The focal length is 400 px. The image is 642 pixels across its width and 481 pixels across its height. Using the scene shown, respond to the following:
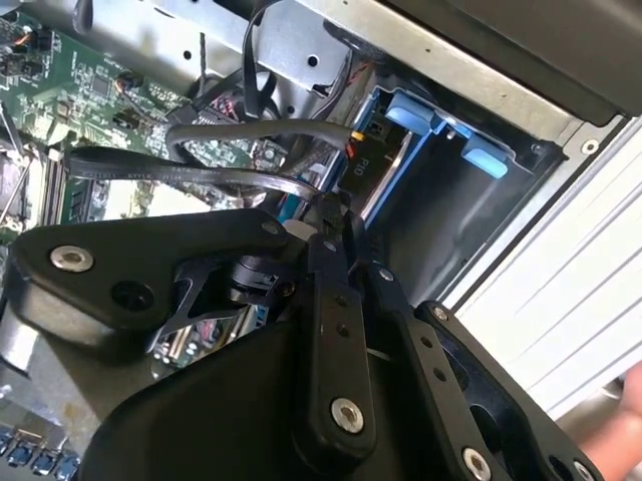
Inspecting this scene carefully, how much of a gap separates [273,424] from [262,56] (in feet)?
0.573

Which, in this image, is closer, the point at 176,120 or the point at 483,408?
the point at 483,408

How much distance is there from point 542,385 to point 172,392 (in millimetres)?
450

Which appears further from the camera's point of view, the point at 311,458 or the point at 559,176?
the point at 559,176

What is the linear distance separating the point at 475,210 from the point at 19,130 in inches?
13.43

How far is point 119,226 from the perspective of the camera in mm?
83

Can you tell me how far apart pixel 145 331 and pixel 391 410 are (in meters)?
0.048

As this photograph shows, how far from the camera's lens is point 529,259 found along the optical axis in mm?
338

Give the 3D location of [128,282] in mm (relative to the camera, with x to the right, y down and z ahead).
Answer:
(-35, 8, 72)

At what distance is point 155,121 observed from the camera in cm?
29.5

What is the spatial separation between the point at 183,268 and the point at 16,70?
0.304 metres

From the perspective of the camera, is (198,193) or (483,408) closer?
(483,408)

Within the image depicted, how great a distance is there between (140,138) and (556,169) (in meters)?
0.280

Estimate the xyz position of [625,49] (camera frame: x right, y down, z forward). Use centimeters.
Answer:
(8.7, -5.4, 11.2)

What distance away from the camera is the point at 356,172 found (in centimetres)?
16.0

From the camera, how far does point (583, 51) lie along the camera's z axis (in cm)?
11.4

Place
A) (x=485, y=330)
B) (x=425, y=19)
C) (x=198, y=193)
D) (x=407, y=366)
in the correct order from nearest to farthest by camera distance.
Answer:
(x=407, y=366)
(x=425, y=19)
(x=198, y=193)
(x=485, y=330)

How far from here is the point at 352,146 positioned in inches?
6.02

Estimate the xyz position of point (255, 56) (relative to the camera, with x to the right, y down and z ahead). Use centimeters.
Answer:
(-3.1, -8.9, 19.2)

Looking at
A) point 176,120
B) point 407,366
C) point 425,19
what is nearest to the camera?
point 407,366

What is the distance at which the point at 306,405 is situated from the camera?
0.208ft

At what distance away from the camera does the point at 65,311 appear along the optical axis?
0.064m

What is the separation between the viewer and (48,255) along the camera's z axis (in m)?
0.068
